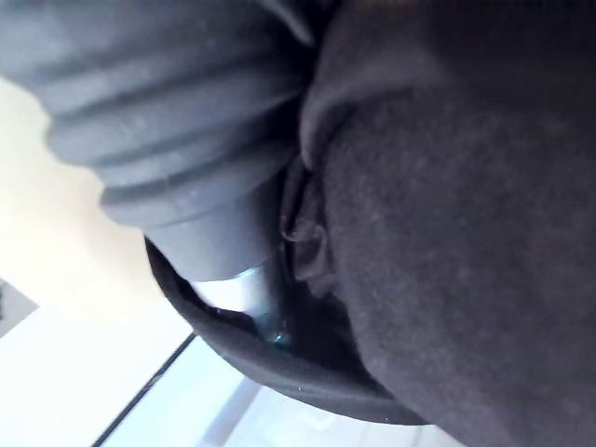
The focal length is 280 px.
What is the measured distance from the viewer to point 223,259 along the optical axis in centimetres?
7.3

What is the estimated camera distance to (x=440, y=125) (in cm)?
4.4

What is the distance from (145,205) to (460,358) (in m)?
0.067

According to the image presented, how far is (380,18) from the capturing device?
0.045 metres

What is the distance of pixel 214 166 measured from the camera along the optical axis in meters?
0.060

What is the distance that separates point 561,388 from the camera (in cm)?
3.9

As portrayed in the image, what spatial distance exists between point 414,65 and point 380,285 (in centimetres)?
3.8

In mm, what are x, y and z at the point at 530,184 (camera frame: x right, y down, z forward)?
(33, -7, 39)

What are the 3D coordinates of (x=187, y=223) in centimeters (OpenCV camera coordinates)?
(-2.4, -0.2, 6.6)

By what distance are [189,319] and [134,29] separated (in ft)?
0.239

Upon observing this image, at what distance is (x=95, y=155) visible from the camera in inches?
2.20

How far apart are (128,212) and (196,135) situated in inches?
0.92

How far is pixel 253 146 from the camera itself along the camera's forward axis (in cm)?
6.3

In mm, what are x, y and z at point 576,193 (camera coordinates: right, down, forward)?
(38, -5, 37)

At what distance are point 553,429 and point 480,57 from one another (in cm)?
5.4

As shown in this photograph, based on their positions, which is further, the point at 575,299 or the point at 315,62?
the point at 315,62

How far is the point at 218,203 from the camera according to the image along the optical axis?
64 mm

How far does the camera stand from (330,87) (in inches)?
2.17

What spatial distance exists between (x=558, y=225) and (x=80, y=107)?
0.249ft

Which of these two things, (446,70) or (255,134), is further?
(255,134)
